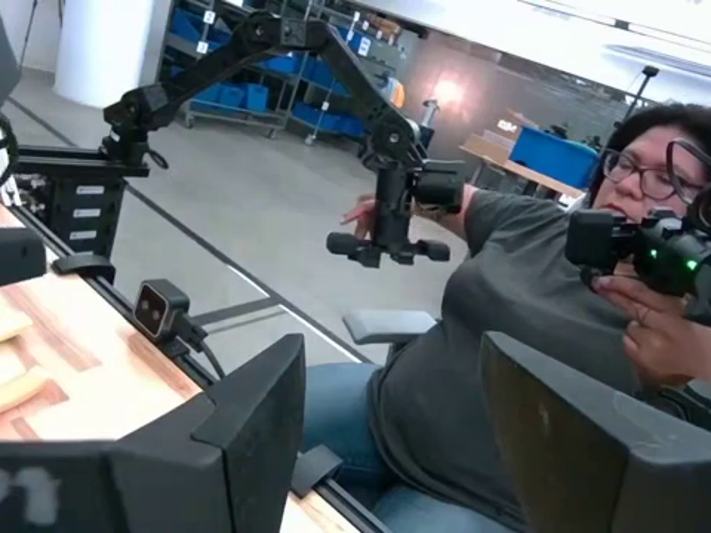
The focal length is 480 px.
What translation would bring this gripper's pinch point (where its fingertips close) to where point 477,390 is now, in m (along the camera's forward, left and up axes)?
(0.484, -0.142, -0.133)

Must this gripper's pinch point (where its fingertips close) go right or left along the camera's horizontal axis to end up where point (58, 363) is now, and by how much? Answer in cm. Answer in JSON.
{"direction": "left", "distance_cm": 26.4}

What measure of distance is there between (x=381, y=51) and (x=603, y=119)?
87.41 inches

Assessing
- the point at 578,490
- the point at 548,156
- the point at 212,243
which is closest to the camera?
the point at 578,490

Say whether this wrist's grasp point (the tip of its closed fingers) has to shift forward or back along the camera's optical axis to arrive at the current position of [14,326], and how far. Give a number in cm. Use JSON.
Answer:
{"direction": "forward", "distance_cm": 30.3}

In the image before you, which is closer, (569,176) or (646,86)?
(569,176)

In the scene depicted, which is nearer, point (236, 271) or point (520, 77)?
point (236, 271)

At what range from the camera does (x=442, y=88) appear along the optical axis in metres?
4.67

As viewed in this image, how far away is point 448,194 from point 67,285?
0.50 meters

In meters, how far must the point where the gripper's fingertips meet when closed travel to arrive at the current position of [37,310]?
0.47

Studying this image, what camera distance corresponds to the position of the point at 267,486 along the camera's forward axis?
0.07 metres

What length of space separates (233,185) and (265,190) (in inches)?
11.10

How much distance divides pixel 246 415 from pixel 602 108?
15.617 ft

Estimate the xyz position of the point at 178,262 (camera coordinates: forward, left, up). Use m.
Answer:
(2.379, 0.881, 0.018)

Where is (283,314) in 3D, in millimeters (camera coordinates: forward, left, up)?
(2302, 345, -231)

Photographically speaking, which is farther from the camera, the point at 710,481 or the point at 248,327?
the point at 248,327

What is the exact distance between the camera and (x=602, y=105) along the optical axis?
4.09m

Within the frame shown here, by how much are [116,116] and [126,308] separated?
0.47m

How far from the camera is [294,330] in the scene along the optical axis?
86.89 inches

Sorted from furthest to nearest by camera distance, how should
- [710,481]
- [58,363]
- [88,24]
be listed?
[88,24] → [58,363] → [710,481]

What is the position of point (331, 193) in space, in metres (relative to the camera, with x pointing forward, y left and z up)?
(4.546, 0.232, 0.691)

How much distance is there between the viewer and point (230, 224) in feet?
9.97

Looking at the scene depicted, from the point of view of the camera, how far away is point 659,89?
3.89 m

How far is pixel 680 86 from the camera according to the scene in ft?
12.54

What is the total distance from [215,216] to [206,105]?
229.7cm

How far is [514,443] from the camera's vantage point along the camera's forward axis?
3.48 inches

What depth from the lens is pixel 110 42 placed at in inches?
147.28
